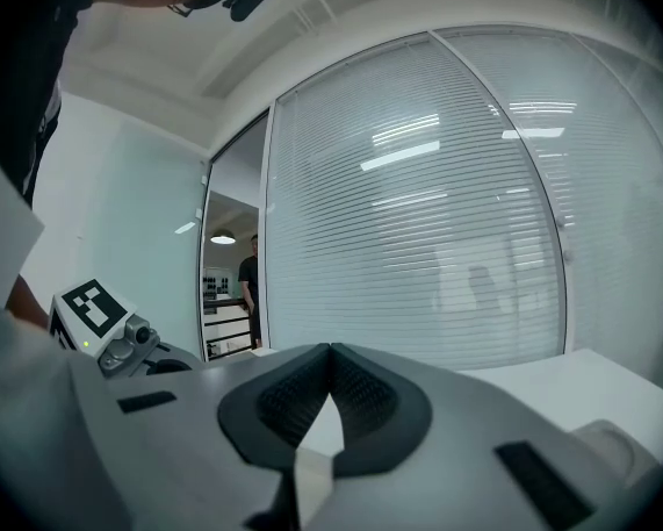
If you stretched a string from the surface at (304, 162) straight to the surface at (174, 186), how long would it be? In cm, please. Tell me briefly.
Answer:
Measured in 3D, the distance from the surface at (304, 162) to the surface at (174, 186) is 126.1 cm.
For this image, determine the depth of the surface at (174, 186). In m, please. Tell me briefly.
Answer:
The depth of the surface at (174, 186) is 1.093 m.
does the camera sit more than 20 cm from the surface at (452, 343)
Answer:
yep
